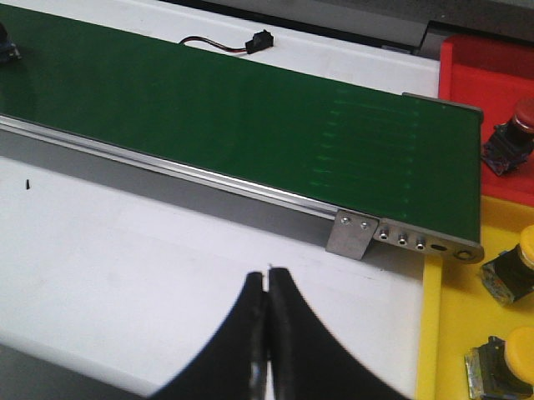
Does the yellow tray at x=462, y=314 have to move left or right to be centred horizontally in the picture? left
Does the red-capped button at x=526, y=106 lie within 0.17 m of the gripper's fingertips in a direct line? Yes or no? no
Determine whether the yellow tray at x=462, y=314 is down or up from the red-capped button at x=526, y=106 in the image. down
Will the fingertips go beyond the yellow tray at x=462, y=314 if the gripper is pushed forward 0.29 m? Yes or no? yes
